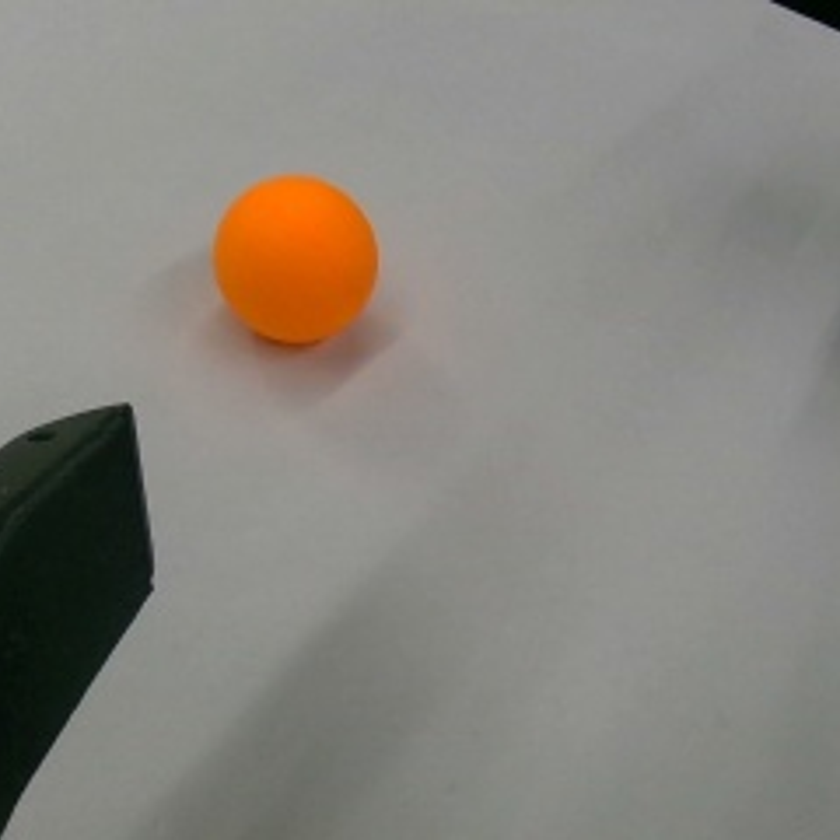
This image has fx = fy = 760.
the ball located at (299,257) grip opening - 3.8 cm
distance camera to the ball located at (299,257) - 17.4 cm
